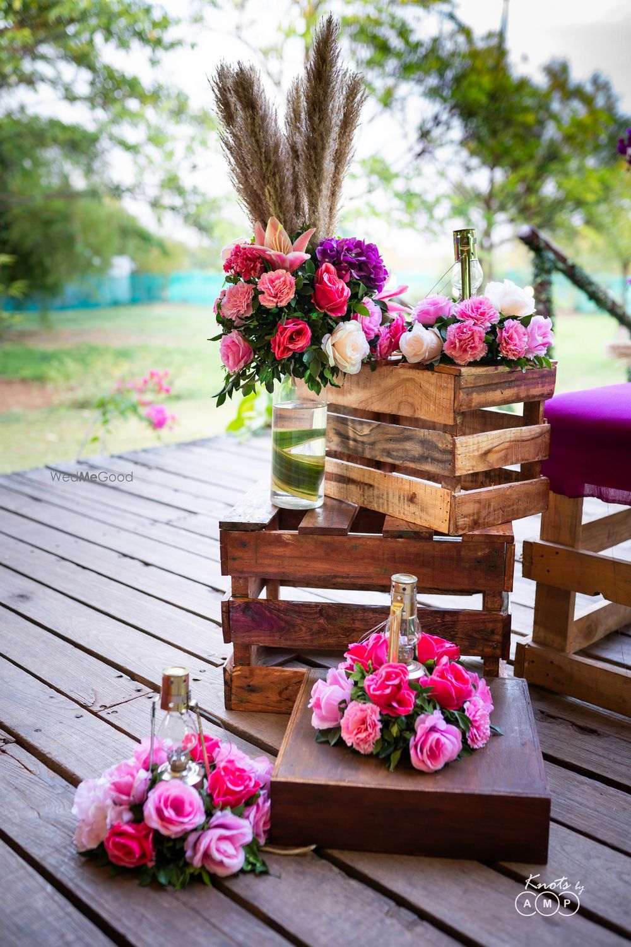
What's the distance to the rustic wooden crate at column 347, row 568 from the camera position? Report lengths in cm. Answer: About 209.1 centimeters.
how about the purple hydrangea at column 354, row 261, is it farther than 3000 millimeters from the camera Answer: No.
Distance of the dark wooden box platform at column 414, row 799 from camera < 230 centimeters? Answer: Yes.
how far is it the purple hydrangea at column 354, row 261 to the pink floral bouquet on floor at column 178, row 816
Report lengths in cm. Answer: ~89.3 centimeters
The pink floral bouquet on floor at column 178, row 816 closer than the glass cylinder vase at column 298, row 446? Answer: Yes.
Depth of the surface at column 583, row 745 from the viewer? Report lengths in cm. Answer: The depth is 206.8 centimeters.
